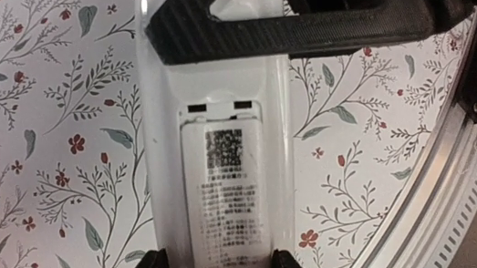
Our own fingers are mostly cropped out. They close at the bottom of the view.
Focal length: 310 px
How far must I push the gripper forward so the fingertips line up with the ridged metal rail at (420, 238)?

To be level with the ridged metal rail at (420, 238), the gripper must still advance 12.1 centimeters.

What direction, left or right, puts the gripper in line with the ridged metal rail at (420, 238)?

Relative to the end effector, the ridged metal rail at (420, 238) falls on the right.

